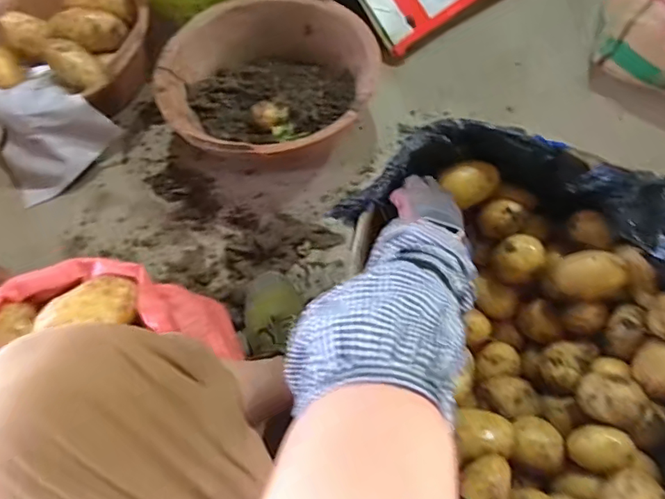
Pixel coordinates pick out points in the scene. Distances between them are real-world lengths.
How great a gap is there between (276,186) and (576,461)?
0.634 meters

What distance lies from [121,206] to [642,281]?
835 mm

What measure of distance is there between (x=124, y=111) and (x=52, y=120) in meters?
0.150

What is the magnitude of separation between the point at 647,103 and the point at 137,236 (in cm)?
96.5

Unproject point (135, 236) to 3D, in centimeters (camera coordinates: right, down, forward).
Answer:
(-34.5, -2.5, 89.8)

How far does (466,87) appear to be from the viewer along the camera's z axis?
37.24 inches

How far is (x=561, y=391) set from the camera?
2.190ft

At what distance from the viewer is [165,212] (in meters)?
0.911

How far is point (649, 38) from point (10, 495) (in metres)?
1.076

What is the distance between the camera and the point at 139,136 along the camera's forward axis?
1.005m

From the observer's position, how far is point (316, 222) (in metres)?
0.884

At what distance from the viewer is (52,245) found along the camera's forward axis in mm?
903

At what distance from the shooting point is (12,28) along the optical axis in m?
0.961

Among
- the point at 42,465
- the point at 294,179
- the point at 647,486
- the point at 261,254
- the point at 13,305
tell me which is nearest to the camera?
the point at 42,465

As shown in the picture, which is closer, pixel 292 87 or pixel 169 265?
pixel 169 265

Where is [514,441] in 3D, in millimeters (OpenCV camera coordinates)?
(196, 205, 542)

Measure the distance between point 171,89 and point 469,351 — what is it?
66.3 centimetres

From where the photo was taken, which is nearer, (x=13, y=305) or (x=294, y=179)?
(x=13, y=305)

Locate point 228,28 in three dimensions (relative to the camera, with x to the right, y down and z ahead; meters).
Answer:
(-0.236, -0.503, 1.124)

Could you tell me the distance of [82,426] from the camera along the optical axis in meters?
0.298

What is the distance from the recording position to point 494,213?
639mm

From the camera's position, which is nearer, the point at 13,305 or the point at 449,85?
the point at 13,305

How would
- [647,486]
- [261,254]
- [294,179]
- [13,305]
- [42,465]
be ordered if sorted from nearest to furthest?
[42,465] → [647,486] → [13,305] → [261,254] → [294,179]
